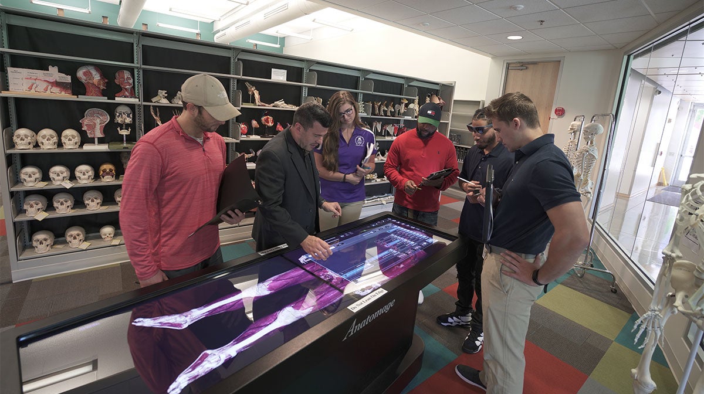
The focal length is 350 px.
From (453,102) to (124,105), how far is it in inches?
254

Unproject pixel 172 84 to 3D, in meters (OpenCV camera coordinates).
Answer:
(-2.10, -1.31, 4.07)

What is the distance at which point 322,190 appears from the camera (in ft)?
9.71

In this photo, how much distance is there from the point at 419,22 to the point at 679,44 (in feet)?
9.88

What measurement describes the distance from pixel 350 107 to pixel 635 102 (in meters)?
5.04

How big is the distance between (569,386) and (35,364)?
2.92 metres

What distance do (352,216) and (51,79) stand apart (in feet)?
10.1

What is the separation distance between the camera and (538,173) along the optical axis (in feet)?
4.92

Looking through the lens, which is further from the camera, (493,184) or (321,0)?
(321,0)

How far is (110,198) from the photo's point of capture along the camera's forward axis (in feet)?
12.9

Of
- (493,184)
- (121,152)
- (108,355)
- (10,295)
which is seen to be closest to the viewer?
(108,355)

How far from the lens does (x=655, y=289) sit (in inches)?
69.4

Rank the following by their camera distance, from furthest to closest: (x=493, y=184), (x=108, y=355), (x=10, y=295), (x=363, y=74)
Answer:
(x=363, y=74) > (x=10, y=295) > (x=493, y=184) > (x=108, y=355)

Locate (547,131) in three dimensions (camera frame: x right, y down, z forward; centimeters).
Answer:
(374, -125, 668)

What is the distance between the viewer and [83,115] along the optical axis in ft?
11.8

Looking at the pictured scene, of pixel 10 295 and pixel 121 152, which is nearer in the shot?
pixel 10 295

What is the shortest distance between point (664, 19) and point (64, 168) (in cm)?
649

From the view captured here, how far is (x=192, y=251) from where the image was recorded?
5.92 ft

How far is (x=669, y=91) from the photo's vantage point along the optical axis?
4.10 m

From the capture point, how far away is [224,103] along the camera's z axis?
168cm

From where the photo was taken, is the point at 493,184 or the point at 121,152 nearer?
the point at 493,184

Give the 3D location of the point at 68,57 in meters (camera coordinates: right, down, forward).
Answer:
(-2.59, -1.28, 3.19)

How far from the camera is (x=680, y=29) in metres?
3.76
